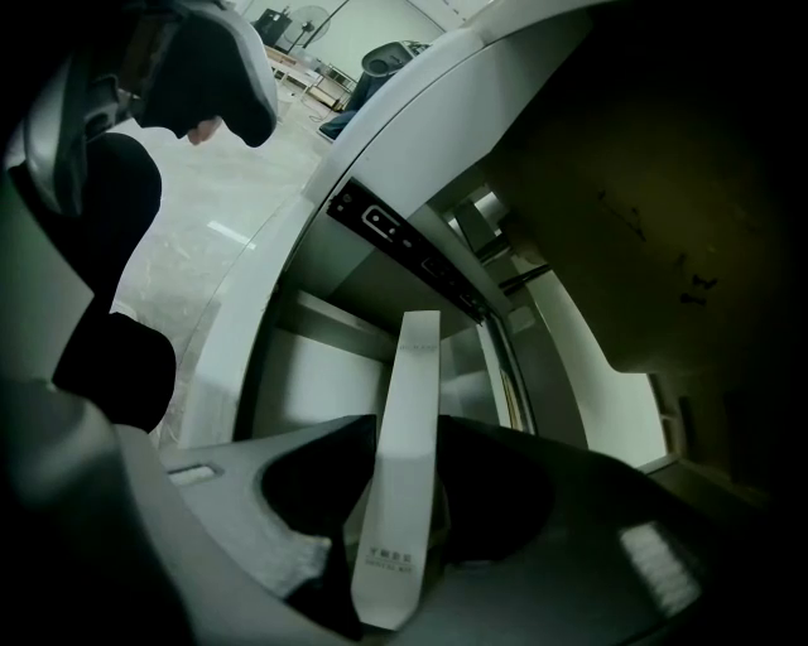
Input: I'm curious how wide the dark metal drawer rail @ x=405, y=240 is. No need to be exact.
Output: ~29 mm
